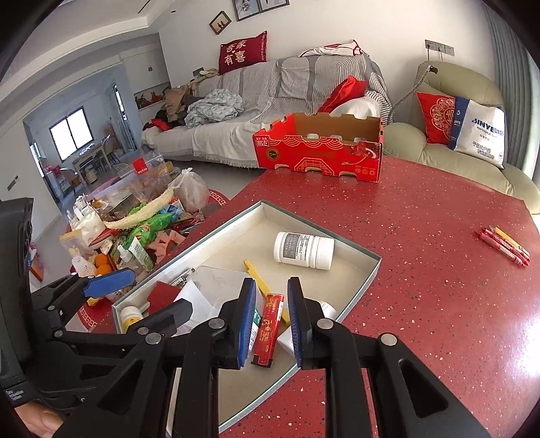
the large white bottle at x=304, y=251 aperture needed: 0.04 metres.
the large white bottle at x=304, y=251 overall length: 0.07 metres.
camera-nearest of the red tube at x=268, y=329 and the open red cardboard box at x=321, y=152: The red tube.
